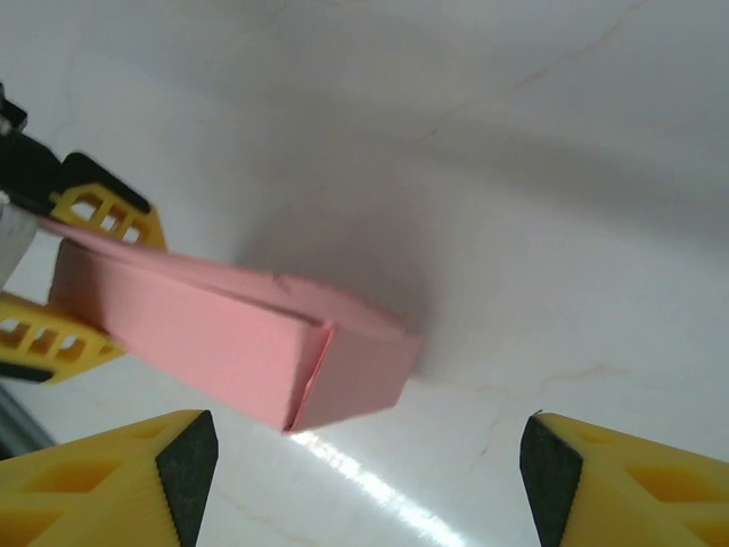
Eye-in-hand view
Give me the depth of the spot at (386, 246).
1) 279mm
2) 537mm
1)
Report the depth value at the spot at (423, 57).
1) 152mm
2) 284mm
2)
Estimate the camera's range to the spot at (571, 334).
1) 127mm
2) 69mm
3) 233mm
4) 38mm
3)
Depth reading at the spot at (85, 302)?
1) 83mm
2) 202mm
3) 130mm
2)
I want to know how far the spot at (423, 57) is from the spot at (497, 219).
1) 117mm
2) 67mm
1)
